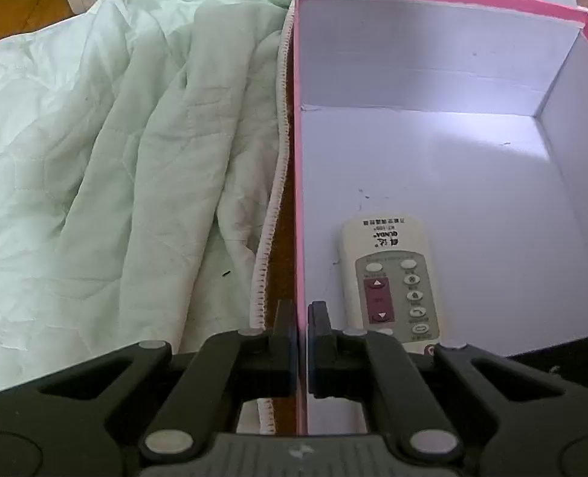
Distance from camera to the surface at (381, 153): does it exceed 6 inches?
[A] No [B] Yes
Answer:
B
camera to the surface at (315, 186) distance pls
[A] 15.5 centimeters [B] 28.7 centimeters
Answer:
B
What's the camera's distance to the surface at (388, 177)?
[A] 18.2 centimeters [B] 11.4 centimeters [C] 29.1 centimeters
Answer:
C
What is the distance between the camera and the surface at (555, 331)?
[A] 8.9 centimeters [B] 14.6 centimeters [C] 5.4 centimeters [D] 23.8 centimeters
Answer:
D
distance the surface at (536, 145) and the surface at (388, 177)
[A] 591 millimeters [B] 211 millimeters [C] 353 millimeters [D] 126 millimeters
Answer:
D
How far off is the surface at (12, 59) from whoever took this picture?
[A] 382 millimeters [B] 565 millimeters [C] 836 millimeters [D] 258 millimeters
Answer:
A
